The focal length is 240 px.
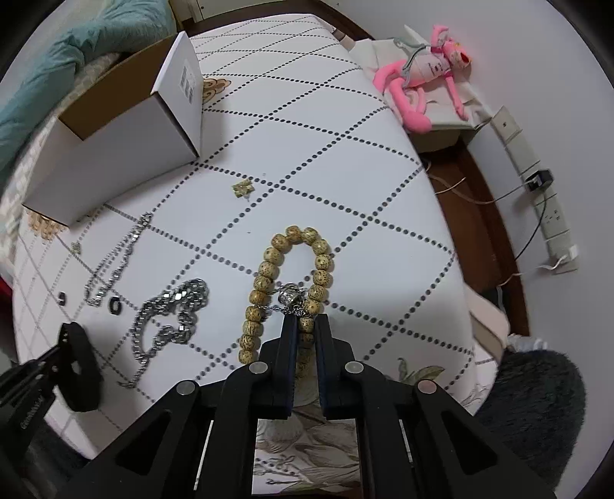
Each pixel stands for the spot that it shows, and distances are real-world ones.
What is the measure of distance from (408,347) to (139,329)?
0.174 m

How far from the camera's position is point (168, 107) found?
0.102 meters

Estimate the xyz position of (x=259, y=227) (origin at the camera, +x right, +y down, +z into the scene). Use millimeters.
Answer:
(-28, -20, 141)

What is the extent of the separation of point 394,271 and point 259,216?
3.44 inches

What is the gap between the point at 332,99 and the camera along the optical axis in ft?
0.533

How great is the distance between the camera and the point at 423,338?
0.404ft

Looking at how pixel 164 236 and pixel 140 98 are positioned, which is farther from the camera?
pixel 164 236

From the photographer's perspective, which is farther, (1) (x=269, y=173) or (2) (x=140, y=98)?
(1) (x=269, y=173)

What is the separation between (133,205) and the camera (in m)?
0.149

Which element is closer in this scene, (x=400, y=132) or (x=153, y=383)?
(x=153, y=383)

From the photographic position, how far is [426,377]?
0.118 meters

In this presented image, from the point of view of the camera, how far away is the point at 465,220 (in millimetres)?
589

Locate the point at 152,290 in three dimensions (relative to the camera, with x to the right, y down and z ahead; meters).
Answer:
(-0.103, 0.020, 0.135)

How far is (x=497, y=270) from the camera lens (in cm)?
55.3

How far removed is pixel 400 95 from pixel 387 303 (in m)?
0.550

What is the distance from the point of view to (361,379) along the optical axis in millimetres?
69

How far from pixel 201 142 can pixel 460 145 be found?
2.520ft
